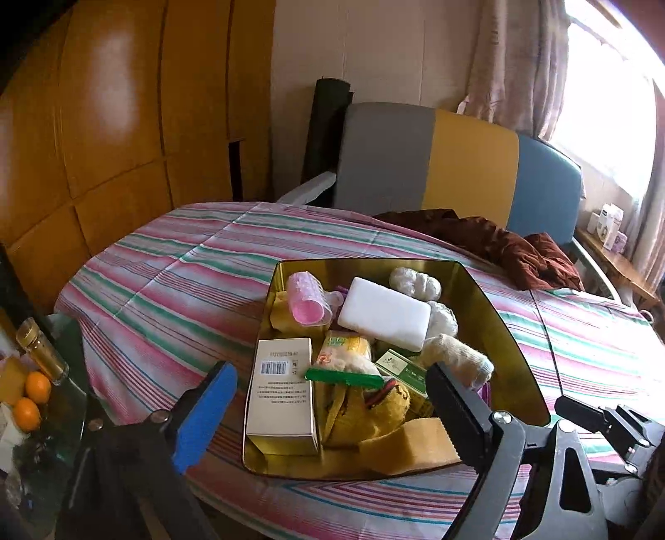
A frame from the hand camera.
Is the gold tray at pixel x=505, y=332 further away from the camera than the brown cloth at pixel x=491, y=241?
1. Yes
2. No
2.

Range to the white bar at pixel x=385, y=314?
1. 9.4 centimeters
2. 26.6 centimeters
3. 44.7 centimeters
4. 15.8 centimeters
2.

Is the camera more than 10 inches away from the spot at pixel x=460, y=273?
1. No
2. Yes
2.

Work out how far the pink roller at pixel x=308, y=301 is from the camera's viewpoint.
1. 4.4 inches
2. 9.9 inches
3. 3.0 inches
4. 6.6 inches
2.

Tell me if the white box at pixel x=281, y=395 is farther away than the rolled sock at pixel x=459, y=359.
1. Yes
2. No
2.

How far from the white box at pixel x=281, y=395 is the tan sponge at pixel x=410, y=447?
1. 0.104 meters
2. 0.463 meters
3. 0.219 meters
1.

